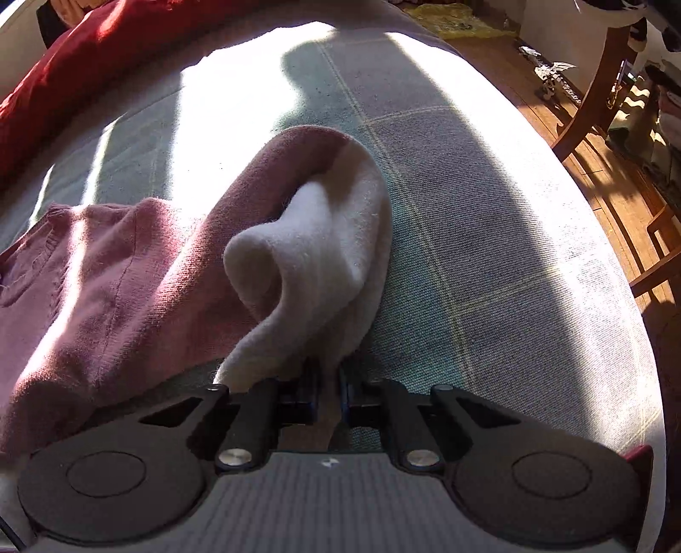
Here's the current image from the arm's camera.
Question: Depth reading at the surface at (201, 364) in cm? Leave out the unit.
Answer: 17.3

Question: Depth reading at the surface at (383, 363) in cm? Leave out the unit.
Answer: 16.3

Question: Depth reading at the surface at (422, 364) in cm? Leave out the unit.
Answer: 16.0

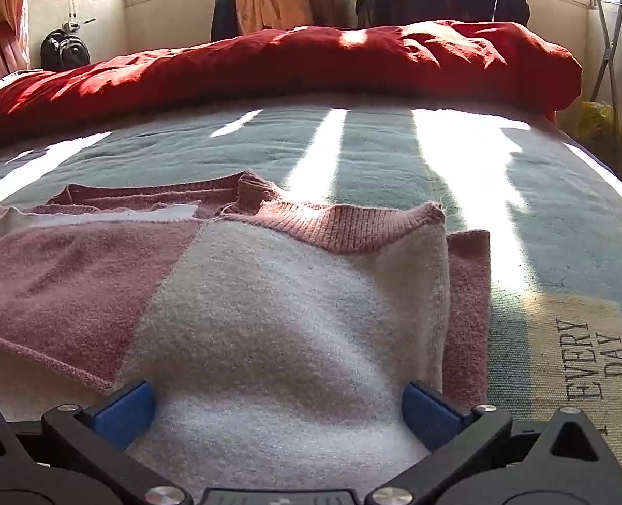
Question: Depth reading at the surface at (582, 117) in cm? Leave out the unit.
Answer: 167.7

Question: Depth reading at the surface at (424, 119) in cm? Leave out the unit.
Answer: 53.9

Question: Depth reading at the surface at (339, 346) in cm? Leave out the unit.
Answer: 15.4

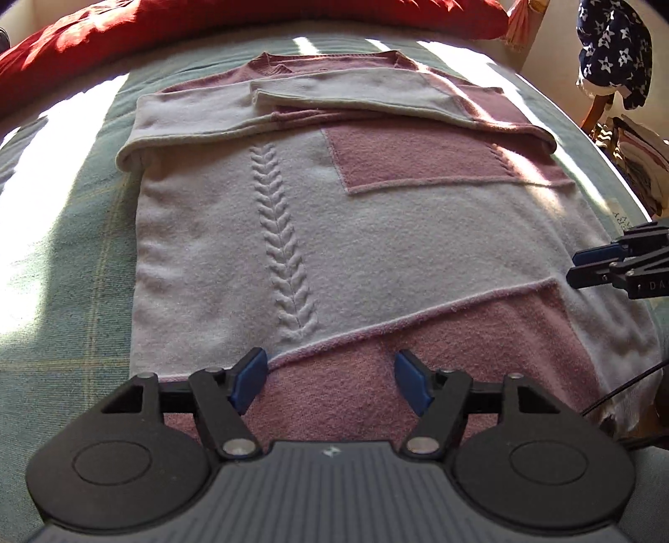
Question: Depth reading at the surface at (299, 282) in cm? Leave out the unit.
Answer: 17.8

Question: Depth reading at the surface at (260, 135) in cm? Leave out the unit.
Answer: 23.6

Question: Depth reading at the surface at (517, 174) in cm? Leave out the unit.
Answer: 25.3

